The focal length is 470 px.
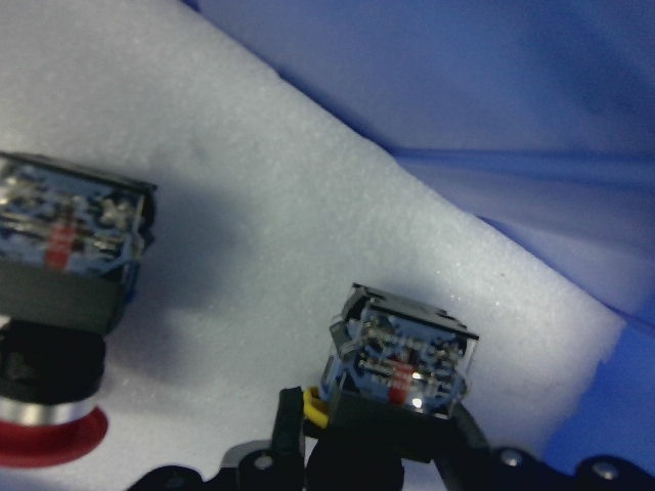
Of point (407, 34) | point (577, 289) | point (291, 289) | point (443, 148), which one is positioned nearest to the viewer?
point (407, 34)

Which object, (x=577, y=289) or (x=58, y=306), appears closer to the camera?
(x=58, y=306)

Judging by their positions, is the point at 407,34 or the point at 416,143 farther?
the point at 416,143

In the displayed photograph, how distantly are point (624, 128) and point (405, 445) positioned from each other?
94 mm

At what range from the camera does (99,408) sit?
0.480ft

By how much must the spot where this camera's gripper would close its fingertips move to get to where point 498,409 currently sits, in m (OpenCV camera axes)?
(0.053, 0.005, 0.023)

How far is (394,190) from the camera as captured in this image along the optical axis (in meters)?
0.157

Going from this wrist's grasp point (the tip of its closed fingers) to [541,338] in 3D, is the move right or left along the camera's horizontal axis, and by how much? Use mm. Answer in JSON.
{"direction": "right", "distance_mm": 68}

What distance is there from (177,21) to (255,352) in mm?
104

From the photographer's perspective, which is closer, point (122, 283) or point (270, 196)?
point (122, 283)

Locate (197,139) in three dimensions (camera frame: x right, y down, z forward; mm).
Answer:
(-40, -32, 142)

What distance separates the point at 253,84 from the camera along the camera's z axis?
0.465 ft

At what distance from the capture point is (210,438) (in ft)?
0.535

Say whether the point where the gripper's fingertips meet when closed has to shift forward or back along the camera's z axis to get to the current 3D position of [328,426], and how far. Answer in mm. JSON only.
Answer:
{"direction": "back", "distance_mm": 28}

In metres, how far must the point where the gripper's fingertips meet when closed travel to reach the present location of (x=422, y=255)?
0.058

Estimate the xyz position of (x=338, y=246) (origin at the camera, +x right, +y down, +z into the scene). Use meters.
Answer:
(0.003, 0.000, 0.157)

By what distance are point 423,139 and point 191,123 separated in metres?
0.069

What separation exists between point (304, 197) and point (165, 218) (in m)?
0.043

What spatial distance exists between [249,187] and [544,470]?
0.109m

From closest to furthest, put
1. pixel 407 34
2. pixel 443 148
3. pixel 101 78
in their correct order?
pixel 407 34 → pixel 443 148 → pixel 101 78

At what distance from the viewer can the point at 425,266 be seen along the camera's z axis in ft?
0.542

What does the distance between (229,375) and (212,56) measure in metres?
0.101

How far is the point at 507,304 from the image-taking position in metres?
0.175

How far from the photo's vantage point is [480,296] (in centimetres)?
17.2

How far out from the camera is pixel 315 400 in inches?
5.65

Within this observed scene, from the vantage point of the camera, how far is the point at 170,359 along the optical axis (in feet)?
0.509

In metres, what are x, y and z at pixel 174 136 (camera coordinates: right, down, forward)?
(-0.046, -0.033, 0.141)
